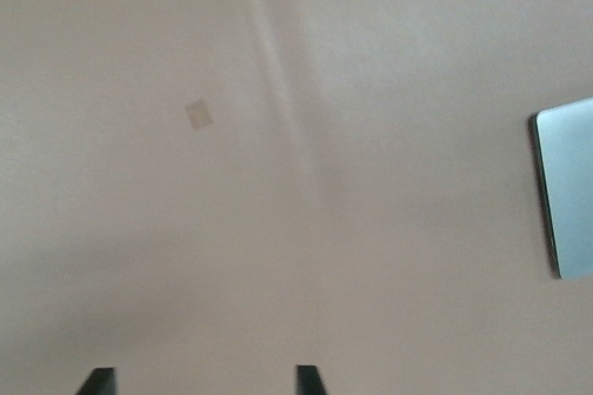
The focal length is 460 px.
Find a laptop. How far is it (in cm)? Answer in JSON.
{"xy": [580, 185], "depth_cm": 54.1}
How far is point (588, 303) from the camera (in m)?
0.572
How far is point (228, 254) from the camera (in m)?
0.549
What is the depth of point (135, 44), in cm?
50.8
